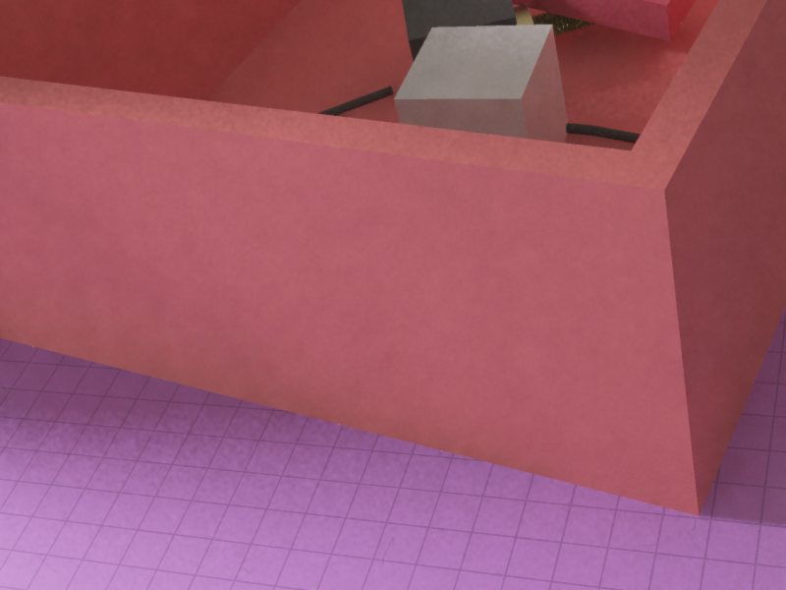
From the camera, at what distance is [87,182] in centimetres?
40.2

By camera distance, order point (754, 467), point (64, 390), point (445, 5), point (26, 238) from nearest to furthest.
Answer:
point (754, 467)
point (26, 238)
point (64, 390)
point (445, 5)

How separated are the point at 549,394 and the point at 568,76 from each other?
0.222 m

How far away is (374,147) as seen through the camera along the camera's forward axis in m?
0.332

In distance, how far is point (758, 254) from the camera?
0.381 meters

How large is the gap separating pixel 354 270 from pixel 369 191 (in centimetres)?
3.4

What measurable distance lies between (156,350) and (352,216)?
131 millimetres

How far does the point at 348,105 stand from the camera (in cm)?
56.3

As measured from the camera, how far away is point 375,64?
1.937 feet

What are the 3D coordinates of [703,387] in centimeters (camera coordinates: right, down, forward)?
(8.5, 2.5, 35.2)

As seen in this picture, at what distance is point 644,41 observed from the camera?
1.820ft

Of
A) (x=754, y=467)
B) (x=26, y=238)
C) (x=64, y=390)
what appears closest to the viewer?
(x=754, y=467)

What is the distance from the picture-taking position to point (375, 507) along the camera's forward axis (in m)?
0.400

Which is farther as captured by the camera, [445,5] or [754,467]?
[445,5]

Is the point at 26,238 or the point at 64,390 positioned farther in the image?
the point at 64,390

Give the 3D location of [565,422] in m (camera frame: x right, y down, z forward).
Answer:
(0.050, 0.037, 0.370)

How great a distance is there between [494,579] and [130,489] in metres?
0.132

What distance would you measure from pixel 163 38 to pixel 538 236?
298mm

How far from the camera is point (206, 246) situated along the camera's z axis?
39.5 cm

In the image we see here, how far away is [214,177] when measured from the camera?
0.370 meters

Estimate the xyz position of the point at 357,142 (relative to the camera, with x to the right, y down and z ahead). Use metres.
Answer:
(-0.009, -0.040, 0.335)

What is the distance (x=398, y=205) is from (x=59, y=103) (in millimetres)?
117
